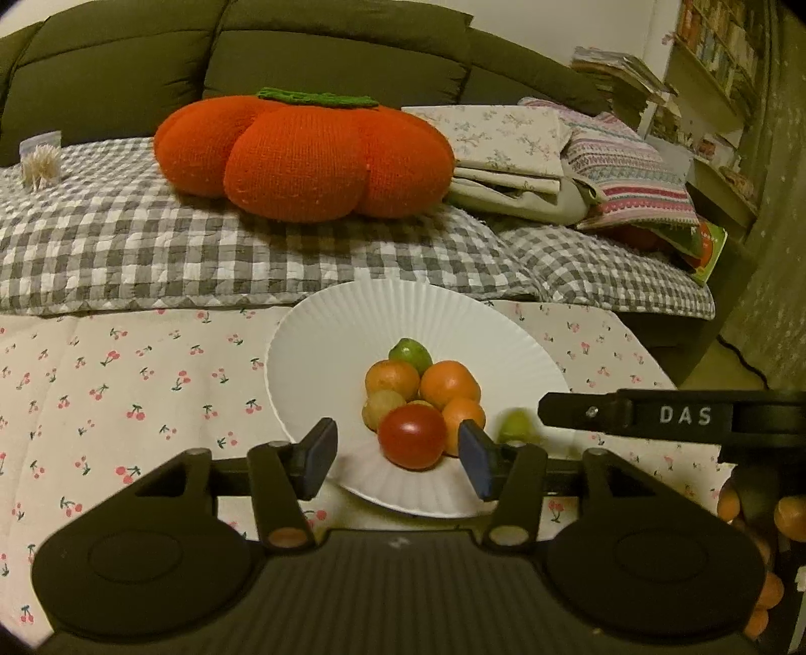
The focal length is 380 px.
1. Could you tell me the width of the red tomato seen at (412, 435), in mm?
38 mm.
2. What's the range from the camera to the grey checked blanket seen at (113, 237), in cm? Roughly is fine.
26 cm.
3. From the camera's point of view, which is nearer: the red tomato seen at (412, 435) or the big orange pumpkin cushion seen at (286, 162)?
The red tomato.
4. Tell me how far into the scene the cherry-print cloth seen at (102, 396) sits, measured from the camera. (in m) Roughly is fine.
0.20 m.
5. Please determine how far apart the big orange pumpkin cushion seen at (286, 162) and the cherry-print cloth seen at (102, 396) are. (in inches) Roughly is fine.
9 in.
